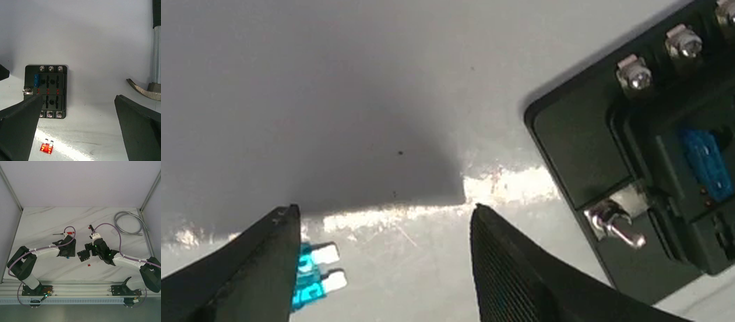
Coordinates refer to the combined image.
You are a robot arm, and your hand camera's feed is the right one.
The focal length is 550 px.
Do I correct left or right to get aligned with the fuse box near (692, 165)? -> Right
